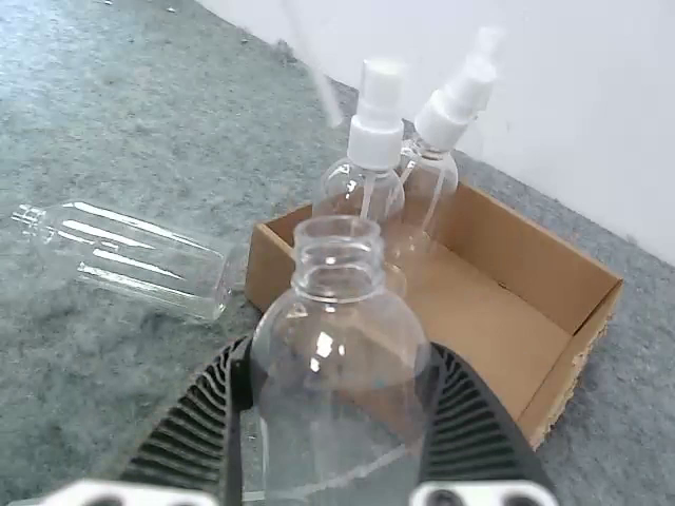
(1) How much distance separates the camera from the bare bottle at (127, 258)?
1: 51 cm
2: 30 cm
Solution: 2
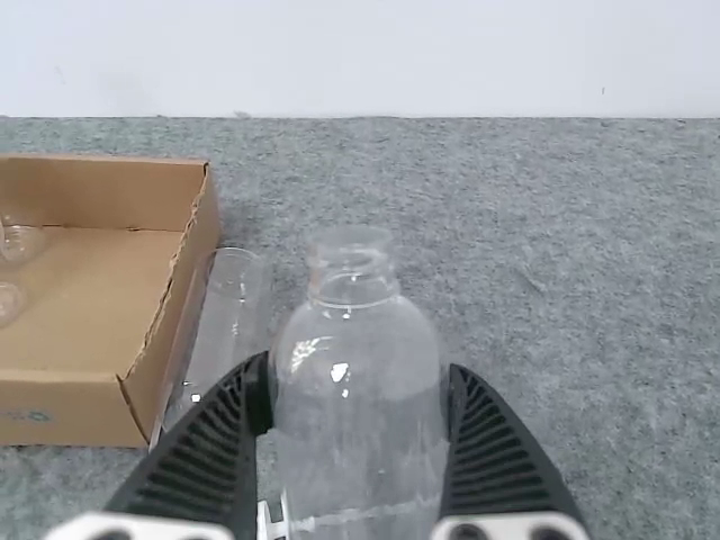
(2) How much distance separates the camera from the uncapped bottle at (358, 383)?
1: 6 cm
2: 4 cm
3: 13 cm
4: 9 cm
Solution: 3
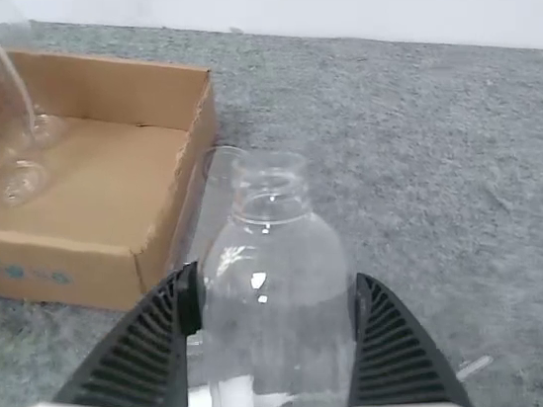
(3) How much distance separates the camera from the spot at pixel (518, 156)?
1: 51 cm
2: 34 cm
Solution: 2
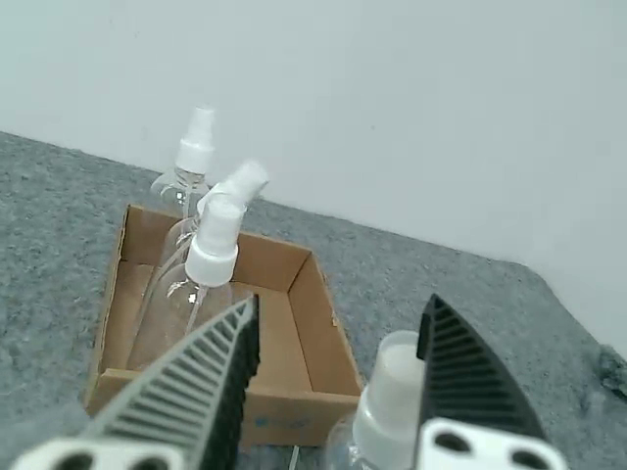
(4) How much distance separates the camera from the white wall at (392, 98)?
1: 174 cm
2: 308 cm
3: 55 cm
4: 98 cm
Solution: 3
